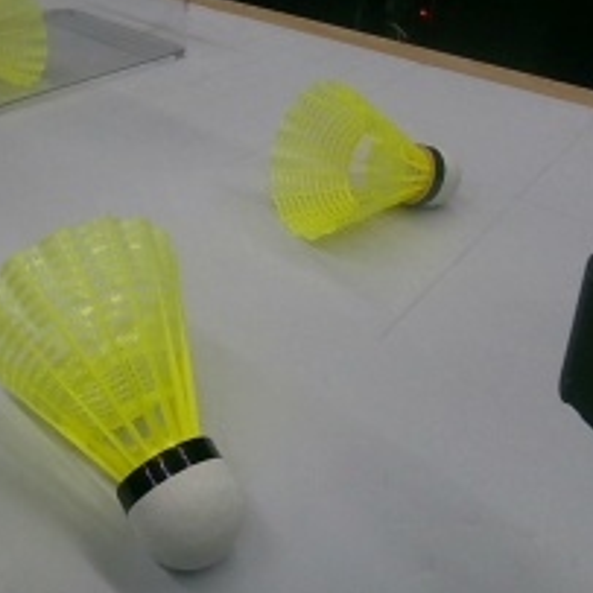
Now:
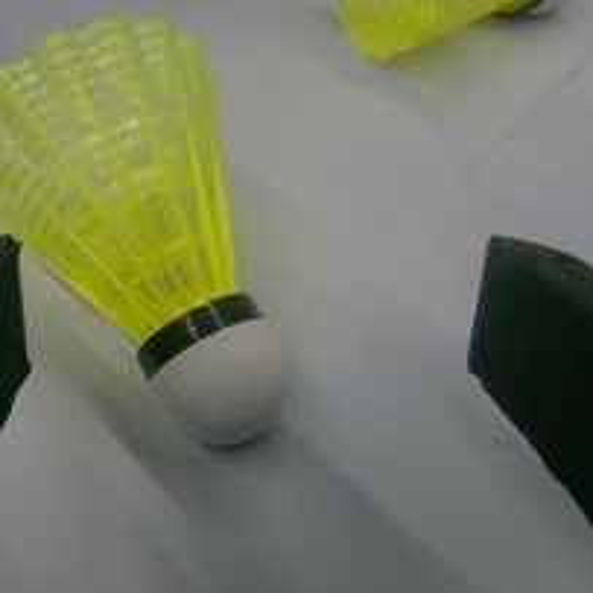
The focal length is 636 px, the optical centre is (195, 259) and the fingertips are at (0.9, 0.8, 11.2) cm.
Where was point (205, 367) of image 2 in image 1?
[176, 498]
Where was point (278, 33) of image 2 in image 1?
[225, 215]
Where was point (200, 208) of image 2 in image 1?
[170, 367]
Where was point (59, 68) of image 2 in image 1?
[63, 254]
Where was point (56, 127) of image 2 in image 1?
[58, 300]
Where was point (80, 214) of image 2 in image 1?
[74, 370]
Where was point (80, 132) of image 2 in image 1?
[77, 304]
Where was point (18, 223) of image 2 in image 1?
[18, 376]
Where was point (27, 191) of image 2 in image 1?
[30, 350]
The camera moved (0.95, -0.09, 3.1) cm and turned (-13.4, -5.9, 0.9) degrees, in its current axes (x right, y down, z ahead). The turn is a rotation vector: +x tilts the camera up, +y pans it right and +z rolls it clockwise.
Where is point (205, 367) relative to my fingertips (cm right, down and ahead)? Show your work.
In image 1: (176, 498)
Lens distortion: small
Corrected for the turn = (176, 498) rotated by (13.4, 5.9, -0.9) degrees = (244, 339)
Parallax in x = 244 - 205 = 39 px
Pixels from centre = 244 - 195 = 49 px
Depth = (focal length · move right - pixels from centre · move ahead) / parallax = (636 · 0.95 - 49 · 3.1) / 39 = (604.2 - 151.9) / 39 = 452.3 / 39 = 11.6 cm
Right of the camera = (x - centre x) · depth / focal length = (205 - 195) · 11.6 / 636 = 0.2 cm
Down from the camera = (y - centre y) · depth / focal length = (367 - 259) · 11.6 / 636 = 2.0 cm
Offset = (right, down, depth) - fingertips = (0.2, 2.0, 11.6) - (0.9, 0.8, 11.2) = (-0.7, 1.2, 0.4) cm
Is that point where the fingertips would close? maybe
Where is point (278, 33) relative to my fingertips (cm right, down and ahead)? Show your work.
In image 1: (225, 215)
Lens distortion: small
Corrected for the turn = (225, 215) rotated by (13.4, 5.9, -0.9) degrees = (292, 58)
Parallax in y = 58 - 33 = 25 px
Pixels from centre = 58 - 259 = -201 px
Depth = (focal length · move down - pixels from centre · move ahead) / parallax = (636 · (-0.09) - (-201) · 3.1) / 25 = (-57.24 - (-623.1)) / 25 = 565.86 / 25 = 22.6 cm
Right of the camera = (x - centre x) · depth / focal length = (278 - 195) · 22.6 / 636 = 2.9 cm
Down from the camera = (y - centre y) · depth / focal length = (33 - 259) · 22.6 / 636 = -8.0 cm
Offset = (right, down, depth) - fingertips = (2.9, -8.0, 22.6) - (0.9, 0.8, 11.2) = (2.0, -8.8, 11.4) cm
Is that point where the fingertips would close? no
